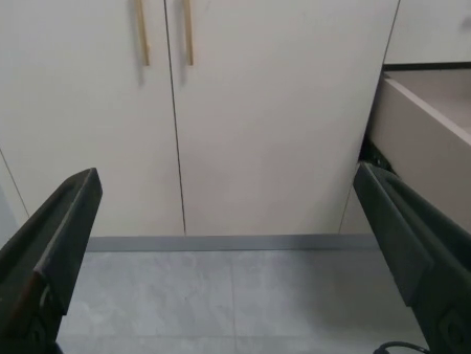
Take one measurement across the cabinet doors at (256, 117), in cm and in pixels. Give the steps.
Physical size ~ 41.8 cm
Edge pixels: (176, 117), (366, 117)
Size in the image = 366 - 176 = 190 px
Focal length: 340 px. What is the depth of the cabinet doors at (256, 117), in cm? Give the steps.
Depth = focal length * physical size / size in the image = 340 * 41.8 / 190 = 74.8 cm
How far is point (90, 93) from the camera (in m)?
0.707
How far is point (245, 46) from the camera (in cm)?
65.2
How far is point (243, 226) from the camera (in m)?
0.942
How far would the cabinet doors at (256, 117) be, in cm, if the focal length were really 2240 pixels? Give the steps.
Depth = focal length * physical size / size in the image = 2240 * 41.8 / 190 = 492.8 cm
